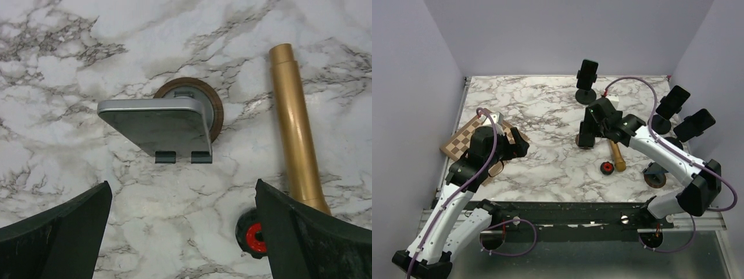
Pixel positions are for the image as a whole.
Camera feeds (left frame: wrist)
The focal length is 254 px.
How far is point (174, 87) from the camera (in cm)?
30.9
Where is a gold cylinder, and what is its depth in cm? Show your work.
Pixel: (295, 121)
Opposite edges: (281, 134), (310, 128)
Span in pixels = sqrt((310 - 281)^2 + (134 - 128)^2) = 30 px
Real span: about 3.1 cm
Distance = focal length * real span / span in pixels = 254 * 3.1 / 30 = 26.2 cm
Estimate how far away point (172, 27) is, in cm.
31.0
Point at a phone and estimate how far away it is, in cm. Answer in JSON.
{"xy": [155, 132], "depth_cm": 20.5}
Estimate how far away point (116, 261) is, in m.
0.35
